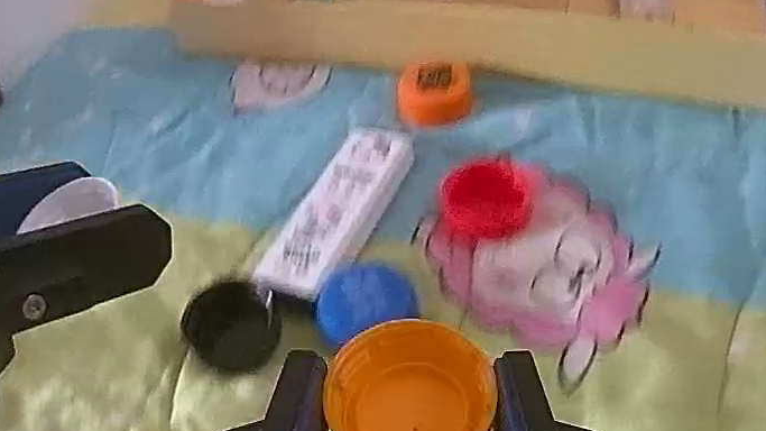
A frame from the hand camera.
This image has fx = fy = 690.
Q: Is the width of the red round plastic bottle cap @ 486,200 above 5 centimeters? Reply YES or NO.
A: NO
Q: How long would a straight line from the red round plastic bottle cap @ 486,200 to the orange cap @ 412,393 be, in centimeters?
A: 13.3
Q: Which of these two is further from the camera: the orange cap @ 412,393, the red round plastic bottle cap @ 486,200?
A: red round plastic bottle cap
